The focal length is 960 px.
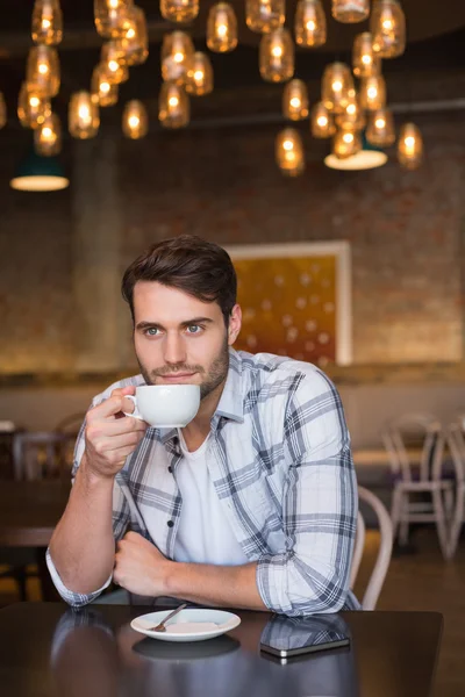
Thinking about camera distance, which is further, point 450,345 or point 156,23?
point 450,345

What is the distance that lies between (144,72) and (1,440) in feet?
10.7

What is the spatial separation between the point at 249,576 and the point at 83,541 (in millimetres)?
304

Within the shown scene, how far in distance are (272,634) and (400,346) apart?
22.7 ft

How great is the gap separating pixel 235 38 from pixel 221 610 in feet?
10.5

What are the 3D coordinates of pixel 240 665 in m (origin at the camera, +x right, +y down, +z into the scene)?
(0.01, 0.43, 1.30)

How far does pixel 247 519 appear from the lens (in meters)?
1.82

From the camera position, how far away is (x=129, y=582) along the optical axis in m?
1.73

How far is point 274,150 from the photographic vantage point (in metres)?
8.45

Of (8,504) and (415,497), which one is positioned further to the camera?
(415,497)

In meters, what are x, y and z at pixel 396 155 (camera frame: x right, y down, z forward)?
(1.38, -1.62, 8.08)

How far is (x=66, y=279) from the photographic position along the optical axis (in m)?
8.91

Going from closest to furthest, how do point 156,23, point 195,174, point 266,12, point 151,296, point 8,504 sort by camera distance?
1. point 151,296
2. point 8,504
3. point 266,12
4. point 156,23
5. point 195,174

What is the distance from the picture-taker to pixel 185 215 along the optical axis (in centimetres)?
864

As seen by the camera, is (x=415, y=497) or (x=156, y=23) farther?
(x=415, y=497)

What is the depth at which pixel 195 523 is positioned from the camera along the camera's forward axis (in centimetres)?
185

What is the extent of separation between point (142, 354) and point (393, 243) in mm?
6708

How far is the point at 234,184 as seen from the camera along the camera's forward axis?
28.0 feet

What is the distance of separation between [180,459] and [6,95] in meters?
6.66

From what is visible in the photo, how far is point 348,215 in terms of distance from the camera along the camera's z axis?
27.2 feet

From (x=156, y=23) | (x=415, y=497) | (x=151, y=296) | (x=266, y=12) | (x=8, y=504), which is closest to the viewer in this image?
(x=151, y=296)

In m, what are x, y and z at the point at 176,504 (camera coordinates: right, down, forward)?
(-0.11, 0.30, 1.85)

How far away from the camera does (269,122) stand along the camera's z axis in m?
8.39
